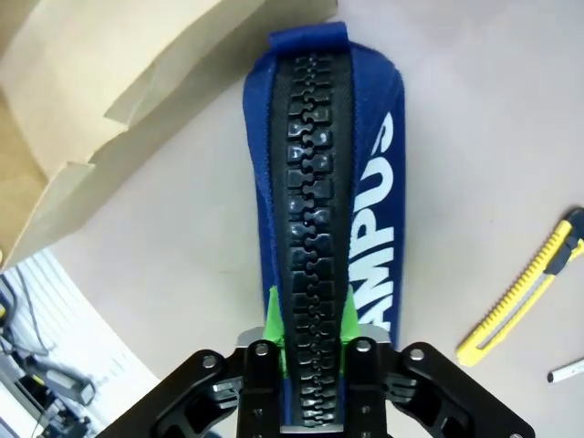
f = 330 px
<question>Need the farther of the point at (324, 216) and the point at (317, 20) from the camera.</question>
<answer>point at (317, 20)</answer>
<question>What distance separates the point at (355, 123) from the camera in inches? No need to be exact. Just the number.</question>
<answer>4</answer>
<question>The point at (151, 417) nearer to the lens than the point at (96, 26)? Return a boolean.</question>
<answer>True</answer>
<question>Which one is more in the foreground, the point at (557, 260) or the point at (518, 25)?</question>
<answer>point at (518, 25)</answer>
